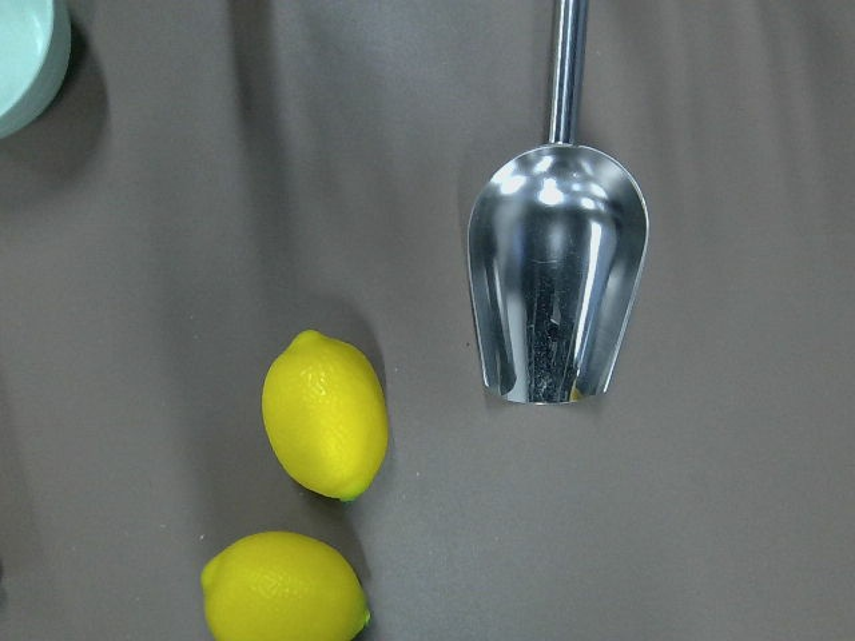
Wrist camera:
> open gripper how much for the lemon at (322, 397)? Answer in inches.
2.7
